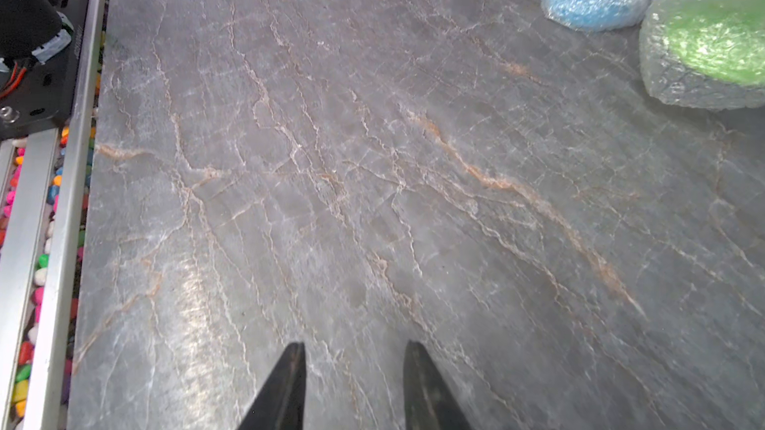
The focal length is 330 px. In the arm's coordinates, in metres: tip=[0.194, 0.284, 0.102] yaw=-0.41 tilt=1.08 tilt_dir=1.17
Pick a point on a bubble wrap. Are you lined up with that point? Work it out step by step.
Bubble wrap: at (733, 27)
Going straight down, the gripper lands at: (355, 392)
Error right in the image ≈ 0.223 m
Error up in the image ≈ 0.169 m
Image right, in the arm's axes = (cos(yaw), sin(yaw)) = (cos(-0.41), sin(-0.41)) = (0.917, -0.399)
Image up, in the arm's axes = (-sin(yaw), cos(yaw)) = (0.399, 0.917)
Move = error right · image right + error up · image up = 0.223 · (0.917, -0.399) + 0.169 · (0.399, 0.917) = (0.272, 0.066) m
Target = tip + move = (0.194, 0.284) + (0.272, 0.066) = (0.466, 0.350) m
Distance to move = √(0.272² + 0.066²) = 0.280 m
Lined up (within 0.02 m)? 0.280 ≥ 0.02, so no
